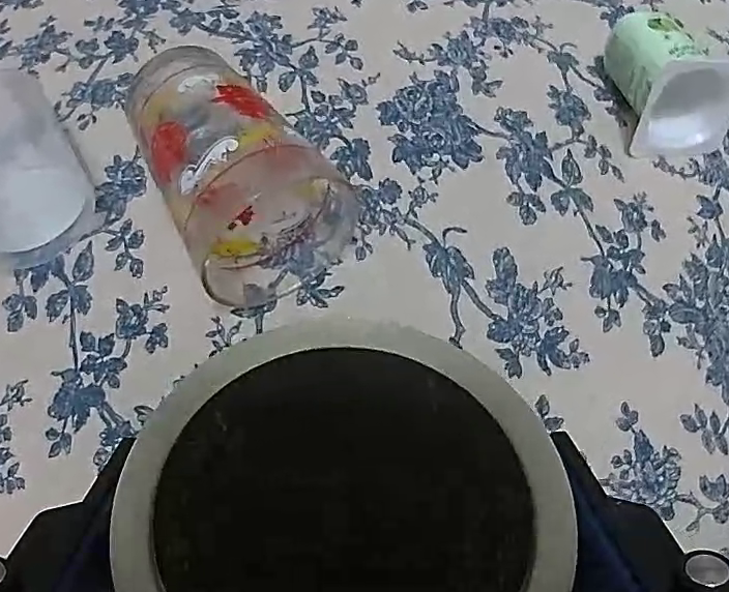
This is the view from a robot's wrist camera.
the blue-flowered tablecloth at pixel (711, 218) distance to camera - 290 millimeters.
measured depth of the point at (700, 516) - 220 millimeters.
measured distance the blue-flowered tablecloth at pixel (711, 218) to the point at (700, 516) - 152 millimeters.
the point at (581, 318) distance from viewpoint - 259 millimeters.
depth to the point at (627, 48) - 295 millimeters.
the point at (317, 64) observed depth - 324 millimeters.
dist the point at (10, 357) to the point at (627, 48) - 331 millimeters.
the point at (111, 332)/the point at (18, 486) closer to camera - The point at (18, 486).
